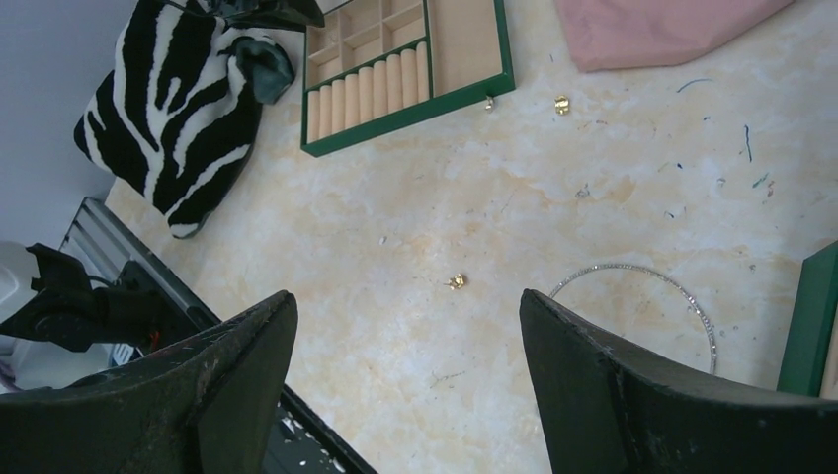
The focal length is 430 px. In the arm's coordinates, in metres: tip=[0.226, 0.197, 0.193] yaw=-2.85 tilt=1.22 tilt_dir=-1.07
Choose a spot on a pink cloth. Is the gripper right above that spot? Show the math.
Pink cloth: pixel (624, 34)
Where the gripper would land: (535, 336)
Offset right in the picture ≈ 0.086 m
Offset up in the picture ≈ 0.206 m
Picture right, in the arm's axes = (cos(yaw), sin(yaw)) = (cos(-2.85), sin(-2.85)) = (-0.958, -0.287)
Picture up, in the arm's axes = (-sin(yaw), cos(yaw)) = (0.287, -0.958)
Move = offset right * picture right + offset up * picture up = 0.086 * (-0.958, -0.287) + 0.206 * (0.287, -0.958) = (-0.023, -0.222) m
New position = tip + move = (0.226, 0.197) + (-0.023, -0.222) = (0.203, -0.025) m
Length of the move = sqrt((-0.023)^2 + (-0.222)^2) = 0.223 m
Lined up (within 0.02 m)? 0.223 >= 0.02, so no
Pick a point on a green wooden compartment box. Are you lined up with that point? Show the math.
Green wooden compartment box: pixel (408, 58)
Where the gripper would land: (535, 336)
Offset right in the picture ≈ -0.088 m
Offset up in the picture ≈ 0.248 m
Picture right, in the arm's axes = (cos(yaw), sin(yaw)) = (cos(-2.85), sin(-2.85)) = (-0.958, -0.287)
Picture up, in the arm's axes = (-sin(yaw), cos(yaw)) = (0.287, -0.958)
Move = offset right * picture right + offset up * picture up = -0.088 * (-0.958, -0.287) + 0.248 * (0.287, -0.958) = (0.155, -0.212) m
New position = tip + move = (0.226, 0.197) + (0.155, -0.212) = (0.381, -0.015) m
Length of the move = sqrt(0.155^2 + (-0.212)^2) = 0.263 m
Lined up (within 0.02 m)? 0.263 >= 0.02, so no
